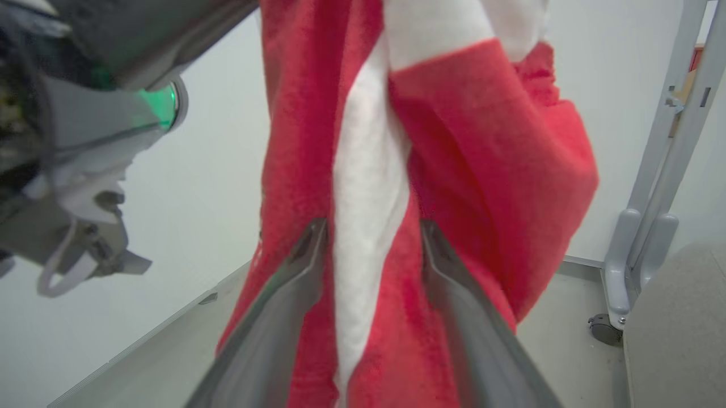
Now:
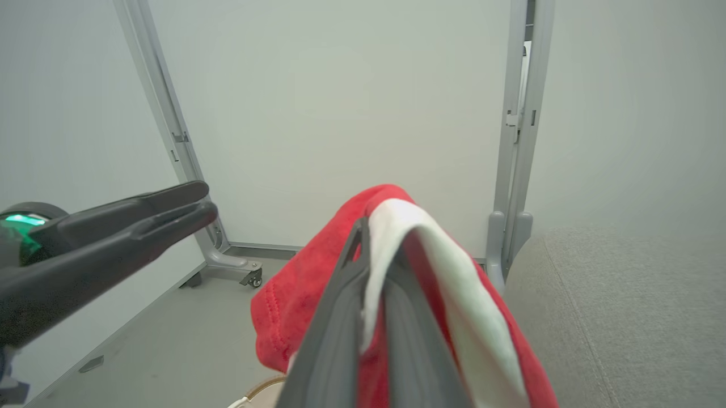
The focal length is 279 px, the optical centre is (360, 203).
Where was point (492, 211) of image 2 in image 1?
[625, 208]
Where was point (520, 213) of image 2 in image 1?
[663, 215]
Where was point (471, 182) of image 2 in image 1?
[602, 172]
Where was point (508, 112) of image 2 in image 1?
[670, 88]
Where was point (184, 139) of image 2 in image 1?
hidden
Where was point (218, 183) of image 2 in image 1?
hidden
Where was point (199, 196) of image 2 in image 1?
moved
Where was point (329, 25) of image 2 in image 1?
out of view
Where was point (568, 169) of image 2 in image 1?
out of view
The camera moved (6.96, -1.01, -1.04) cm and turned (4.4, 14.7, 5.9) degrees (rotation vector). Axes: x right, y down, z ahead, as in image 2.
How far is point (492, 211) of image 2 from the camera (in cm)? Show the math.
Match in image 1: (625, 208)
Lens distortion: too large to triangulate
Estimated depth ≈ 75.5 cm
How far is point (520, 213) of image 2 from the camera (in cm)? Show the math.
Match in image 1: (663, 215)
Lens distortion: too large to triangulate
Estimated depth ≈ 72.5 cm
